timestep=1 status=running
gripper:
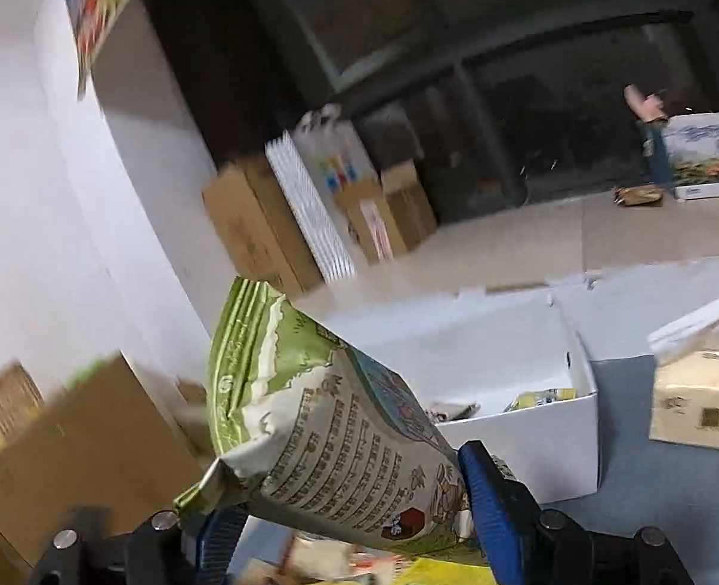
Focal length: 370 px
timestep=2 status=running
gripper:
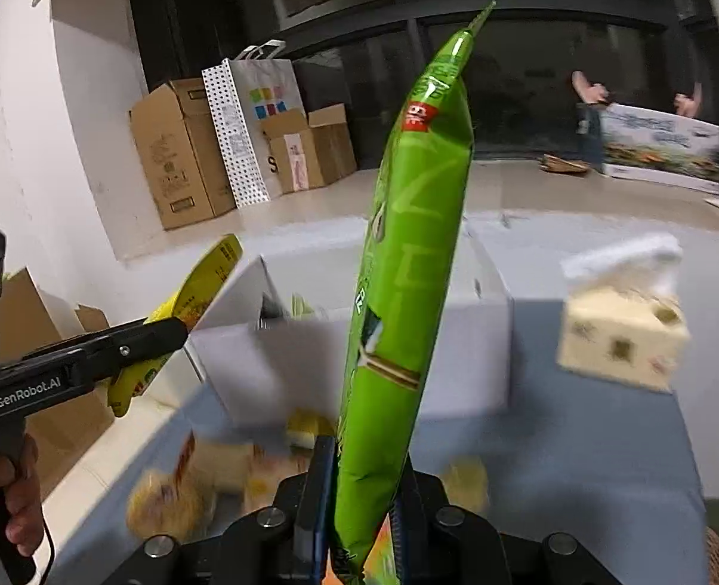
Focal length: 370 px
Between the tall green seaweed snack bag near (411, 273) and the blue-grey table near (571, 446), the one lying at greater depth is the blue-grey table.
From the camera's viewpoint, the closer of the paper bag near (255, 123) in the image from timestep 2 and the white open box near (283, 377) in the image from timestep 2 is the white open box.
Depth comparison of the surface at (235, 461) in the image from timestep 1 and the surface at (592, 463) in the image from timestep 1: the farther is the surface at (592, 463) in the image from timestep 1.
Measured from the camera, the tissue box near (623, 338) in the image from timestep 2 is 278 mm away.
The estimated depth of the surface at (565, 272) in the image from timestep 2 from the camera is 308 mm.
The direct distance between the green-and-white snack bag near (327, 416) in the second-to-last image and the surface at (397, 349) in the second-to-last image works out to 415 mm.
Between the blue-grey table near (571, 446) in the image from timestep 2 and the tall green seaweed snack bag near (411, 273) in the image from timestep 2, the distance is 288 mm.
